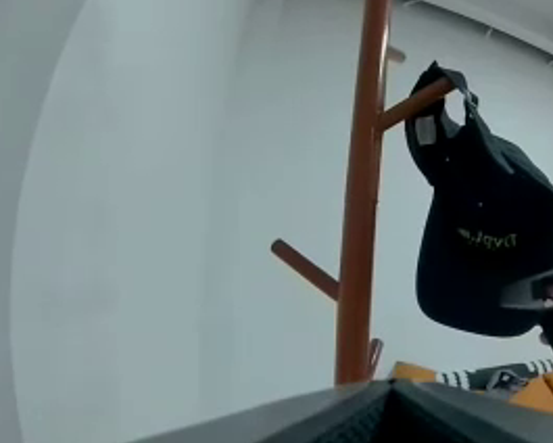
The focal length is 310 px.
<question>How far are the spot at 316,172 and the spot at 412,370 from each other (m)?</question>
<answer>It's about 0.98 m.</answer>
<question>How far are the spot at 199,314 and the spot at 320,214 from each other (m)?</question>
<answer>It's about 0.64 m.</answer>
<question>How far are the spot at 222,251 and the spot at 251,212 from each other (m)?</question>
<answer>It's about 0.20 m.</answer>
